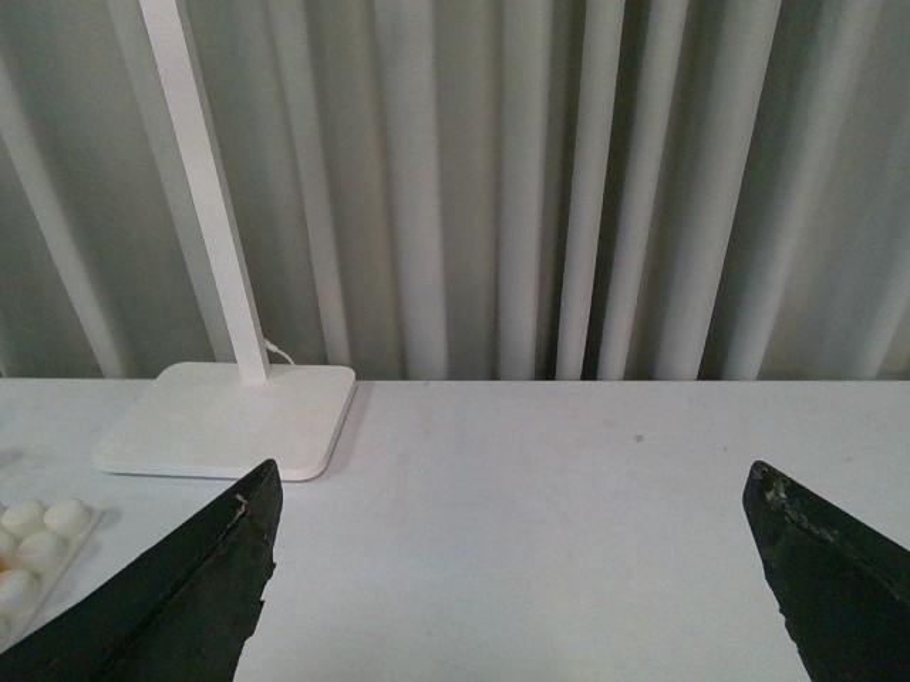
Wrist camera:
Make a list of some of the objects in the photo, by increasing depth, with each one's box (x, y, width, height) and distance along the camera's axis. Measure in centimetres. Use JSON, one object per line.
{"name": "white egg tray", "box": [0, 500, 102, 154], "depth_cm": 38.0}
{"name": "white egg", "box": [17, 530, 50, 45], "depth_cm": 38.6}
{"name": "white egg", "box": [0, 529, 18, 34], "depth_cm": 38.8}
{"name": "white egg", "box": [0, 499, 46, 41], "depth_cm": 40.5}
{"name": "white egg", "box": [44, 499, 47, 39], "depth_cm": 41.4}
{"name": "white desk lamp", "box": [92, 0, 262, 480], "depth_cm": 51.2}

